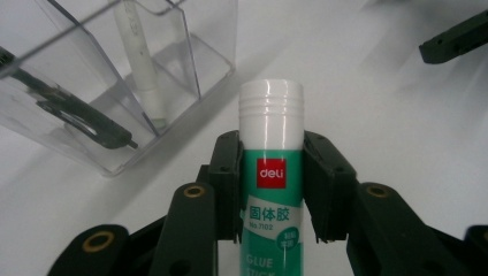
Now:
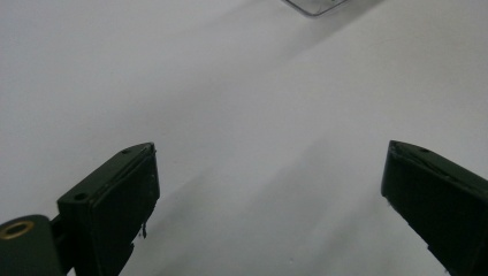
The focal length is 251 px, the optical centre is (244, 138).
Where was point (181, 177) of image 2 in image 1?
out of view
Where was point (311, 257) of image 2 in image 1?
out of view
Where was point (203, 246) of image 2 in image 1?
out of view
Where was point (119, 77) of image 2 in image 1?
out of view
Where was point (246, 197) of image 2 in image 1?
out of view
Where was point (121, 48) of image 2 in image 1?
out of view
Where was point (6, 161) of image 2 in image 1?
out of view
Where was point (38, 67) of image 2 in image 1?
out of view
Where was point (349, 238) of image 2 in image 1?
out of view
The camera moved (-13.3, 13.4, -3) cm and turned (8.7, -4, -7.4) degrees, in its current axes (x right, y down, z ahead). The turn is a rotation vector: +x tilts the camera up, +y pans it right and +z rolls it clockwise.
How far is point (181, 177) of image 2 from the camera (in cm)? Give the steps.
Match in image 1: out of view, so can't triangulate
Depth by eye ≈ 12.2 cm
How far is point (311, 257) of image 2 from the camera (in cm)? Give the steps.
Match in image 1: out of view, so can't triangulate
Depth by eye ≈ 10.7 cm
